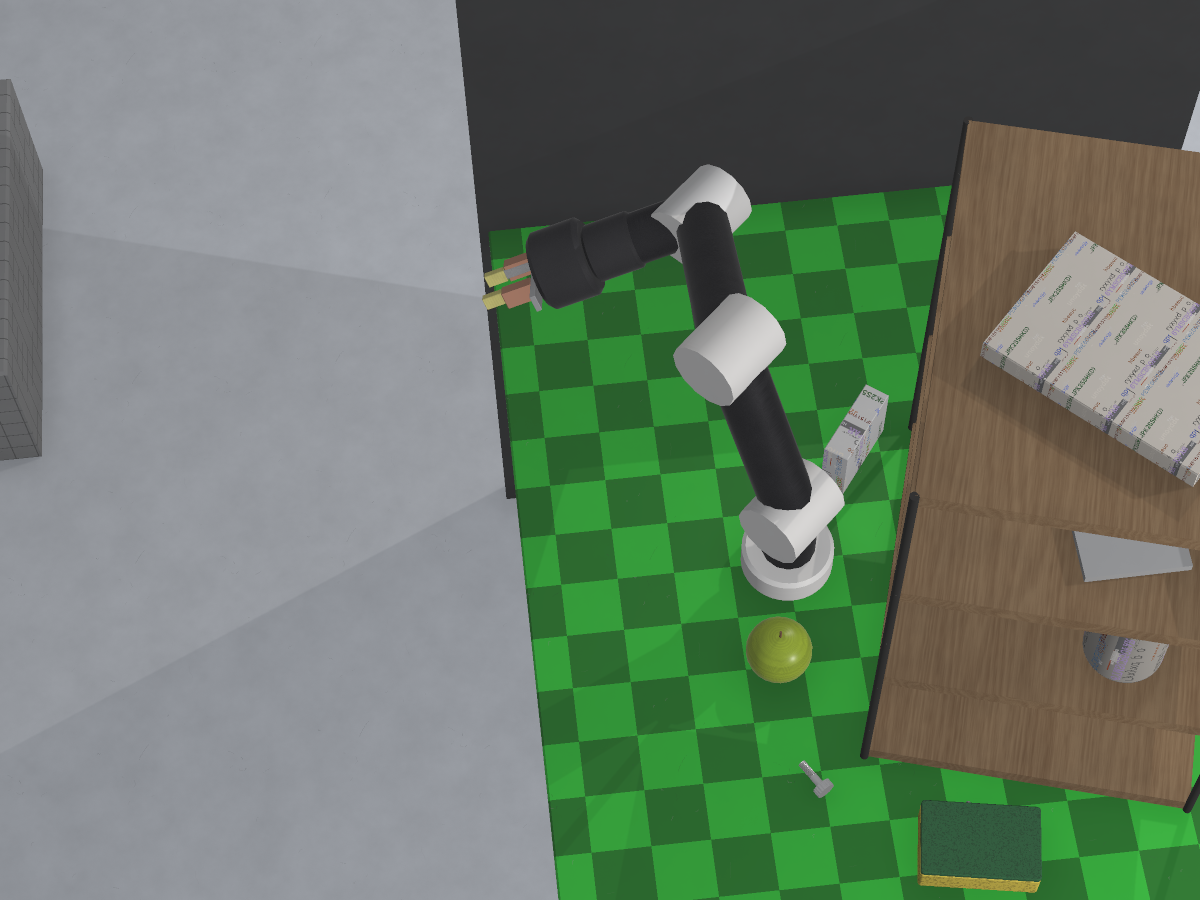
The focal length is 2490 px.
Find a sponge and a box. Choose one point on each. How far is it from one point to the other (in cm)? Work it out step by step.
Sponge: pixel (979, 846), depth ~ 234.8 cm
Box: pixel (855, 436), depth ~ 252.8 cm
Gap across the image ~ 40.0 cm
Depth gap = 252.8 - 234.8 = 18.0 cm
Total distance = sqrt(gap across the image**2 + depth gap**2) = sqrt(40.0**2 + 18.0**2) = 43.9 cm
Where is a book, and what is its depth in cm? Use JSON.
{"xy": [1110, 352], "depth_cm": 201.5}
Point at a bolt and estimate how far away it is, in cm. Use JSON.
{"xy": [819, 784], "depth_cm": 240.0}
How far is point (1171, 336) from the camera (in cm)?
202.2
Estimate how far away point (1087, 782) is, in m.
2.40
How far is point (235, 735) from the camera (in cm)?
312.2
